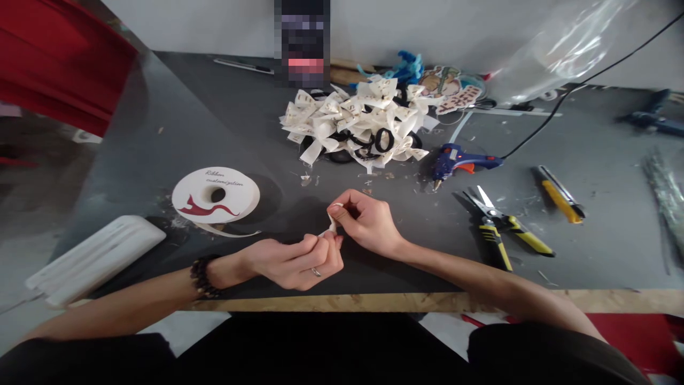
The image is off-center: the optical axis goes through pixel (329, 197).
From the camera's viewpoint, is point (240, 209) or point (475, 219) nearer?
point (240, 209)

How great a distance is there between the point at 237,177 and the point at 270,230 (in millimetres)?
121

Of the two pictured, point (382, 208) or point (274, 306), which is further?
point (274, 306)

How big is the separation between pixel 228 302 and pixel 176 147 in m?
0.348

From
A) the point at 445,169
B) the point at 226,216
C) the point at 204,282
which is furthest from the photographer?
the point at 445,169

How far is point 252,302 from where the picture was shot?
0.844 feet

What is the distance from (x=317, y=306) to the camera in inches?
10.22

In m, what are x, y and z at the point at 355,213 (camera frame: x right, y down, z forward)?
(0.039, 0.033, 0.256)

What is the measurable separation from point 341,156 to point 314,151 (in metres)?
0.051

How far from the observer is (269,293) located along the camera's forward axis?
259 millimetres

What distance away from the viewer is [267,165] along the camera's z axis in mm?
301

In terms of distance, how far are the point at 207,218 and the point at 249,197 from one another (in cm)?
7.1

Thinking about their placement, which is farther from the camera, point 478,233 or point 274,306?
point 478,233

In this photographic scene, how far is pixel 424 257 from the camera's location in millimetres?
221

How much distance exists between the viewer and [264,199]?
0.288 meters

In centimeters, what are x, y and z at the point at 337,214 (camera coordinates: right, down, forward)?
(1.2, 3.2, 23.0)

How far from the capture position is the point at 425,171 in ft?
1.050

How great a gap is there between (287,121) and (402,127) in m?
0.192

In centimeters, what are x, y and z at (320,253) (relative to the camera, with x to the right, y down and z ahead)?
(-1.0, 7.9, 17.7)

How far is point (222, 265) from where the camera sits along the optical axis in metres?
0.217

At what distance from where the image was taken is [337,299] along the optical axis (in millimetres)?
263

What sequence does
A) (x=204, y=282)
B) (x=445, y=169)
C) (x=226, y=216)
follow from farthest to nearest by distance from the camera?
(x=445, y=169) > (x=226, y=216) > (x=204, y=282)

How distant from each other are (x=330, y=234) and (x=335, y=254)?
35mm
